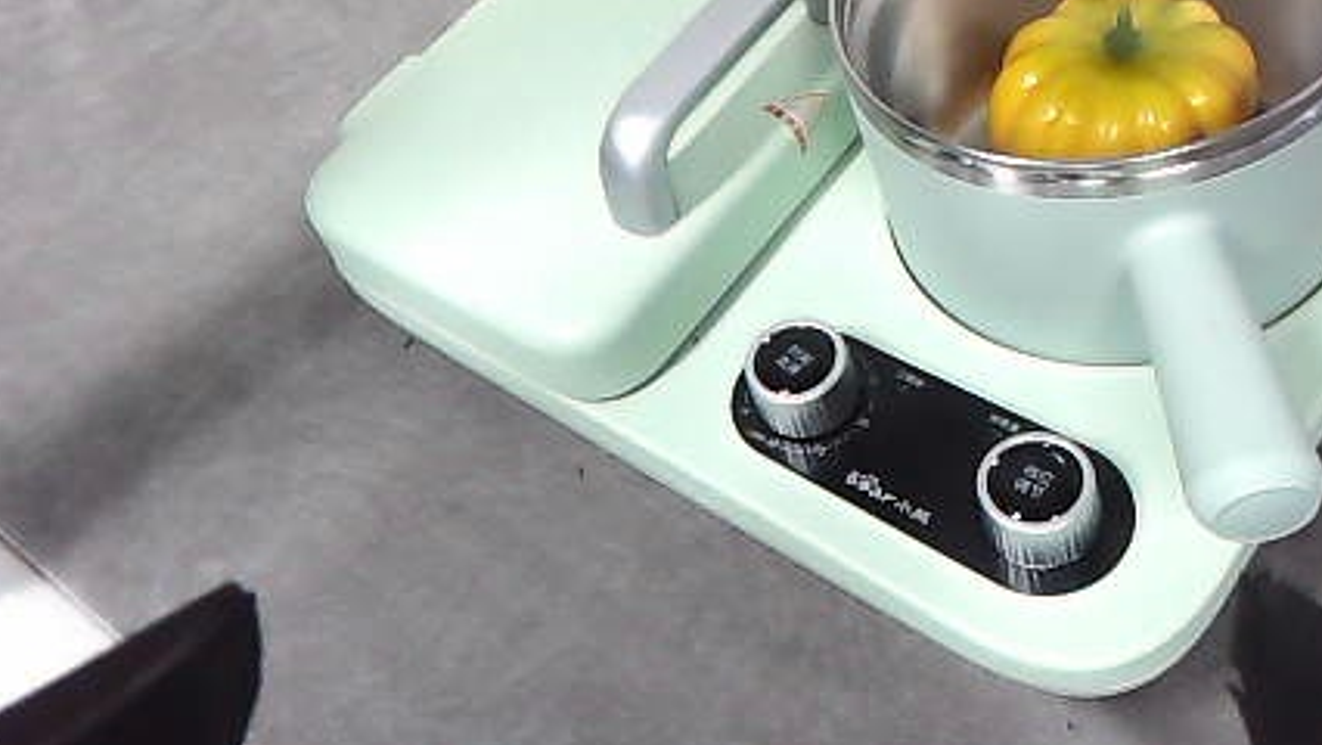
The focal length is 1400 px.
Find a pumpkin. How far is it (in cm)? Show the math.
Position in the image: (1124, 79)
Edges: (992, 85), (1254, 59)
Span in the image = √((1254 - 992)² + (85 - 59)²) = 263 px
Actual span ≈ 7.8 cm
Distance = focal length × actual span / span in the image = 1400 × 7.8 / 263 = 41.5 cm
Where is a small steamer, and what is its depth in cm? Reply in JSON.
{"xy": [1093, 280], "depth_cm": 39.4}
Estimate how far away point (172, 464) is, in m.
0.572
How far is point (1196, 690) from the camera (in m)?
0.416
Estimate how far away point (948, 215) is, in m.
0.405
